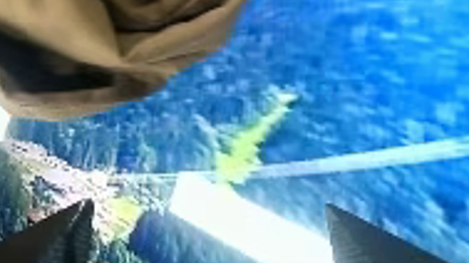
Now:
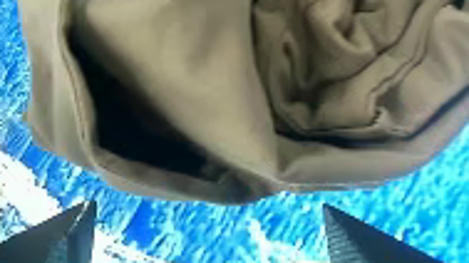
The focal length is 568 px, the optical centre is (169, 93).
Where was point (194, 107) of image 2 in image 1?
[52, 34]
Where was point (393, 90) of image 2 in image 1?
out of view
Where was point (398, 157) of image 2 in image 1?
[220, 11]
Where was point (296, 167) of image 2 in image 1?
[135, 46]
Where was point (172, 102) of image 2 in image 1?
[40, 37]
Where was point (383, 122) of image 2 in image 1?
out of view
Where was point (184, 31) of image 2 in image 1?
out of view
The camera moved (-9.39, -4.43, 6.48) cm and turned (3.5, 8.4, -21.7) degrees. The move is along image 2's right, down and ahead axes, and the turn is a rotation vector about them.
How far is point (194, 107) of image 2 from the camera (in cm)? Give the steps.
In image 1: (52, 34)
Lens distortion: small
With the camera's turn undone = (52, 34) rotated by (-3.5, -8.4, 21.7) degrees = (-10, 10)
Shift in x = -10 − 194 = -204 px
Pixels from centre = -10 − 169 = -179 px
Depth = (focal length × move right − pixels from centre × move ahead) ÷ shift = (568 × (-9.39) − (-179) × 6.48) ÷ (-204) = (-5333.52 − (-1159.92)) ÷ (-204) = -4173.6 ÷ (-204) = 20.5 cm
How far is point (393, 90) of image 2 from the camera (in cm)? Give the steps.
In image 1: out of view, so can't triangulate
Estimated depth ≈ 22.7 cm
